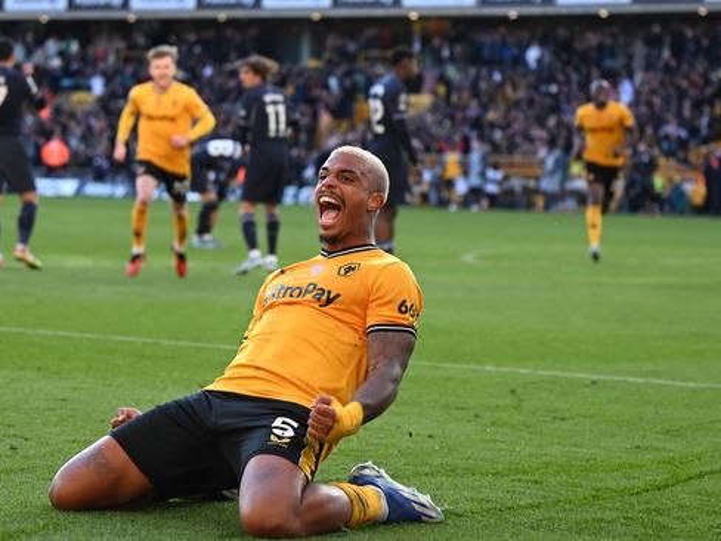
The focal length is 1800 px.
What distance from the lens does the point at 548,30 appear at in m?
57.3

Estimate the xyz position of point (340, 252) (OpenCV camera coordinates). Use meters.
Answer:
(-0.08, -0.07, 7.08)

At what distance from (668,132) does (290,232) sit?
64.0 ft

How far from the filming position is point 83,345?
13.0 meters

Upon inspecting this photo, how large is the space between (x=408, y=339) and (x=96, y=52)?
2251 inches

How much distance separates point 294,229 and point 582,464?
78.5 feet

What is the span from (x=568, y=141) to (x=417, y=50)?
11583 mm

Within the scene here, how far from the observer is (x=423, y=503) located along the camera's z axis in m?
6.85

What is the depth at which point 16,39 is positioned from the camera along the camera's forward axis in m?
65.9

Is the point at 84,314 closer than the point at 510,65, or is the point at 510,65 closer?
the point at 84,314

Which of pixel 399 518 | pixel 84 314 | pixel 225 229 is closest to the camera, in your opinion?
pixel 399 518

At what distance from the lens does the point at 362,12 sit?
57250 millimetres

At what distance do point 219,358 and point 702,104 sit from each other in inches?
1492

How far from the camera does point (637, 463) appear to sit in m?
8.35

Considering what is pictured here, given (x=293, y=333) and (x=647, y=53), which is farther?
(x=647, y=53)

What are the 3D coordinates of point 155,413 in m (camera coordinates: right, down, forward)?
(-0.79, 0.55, 6.97)

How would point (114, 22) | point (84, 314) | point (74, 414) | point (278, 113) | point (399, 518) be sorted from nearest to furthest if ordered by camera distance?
point (399, 518)
point (74, 414)
point (84, 314)
point (278, 113)
point (114, 22)

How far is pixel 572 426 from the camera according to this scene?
31.3 feet

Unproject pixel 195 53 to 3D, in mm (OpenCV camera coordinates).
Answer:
(-5490, -7213, 59942)

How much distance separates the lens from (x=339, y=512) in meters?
6.57

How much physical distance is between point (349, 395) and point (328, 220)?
680mm

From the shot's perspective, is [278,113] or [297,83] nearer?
[278,113]

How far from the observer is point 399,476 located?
25.8 ft
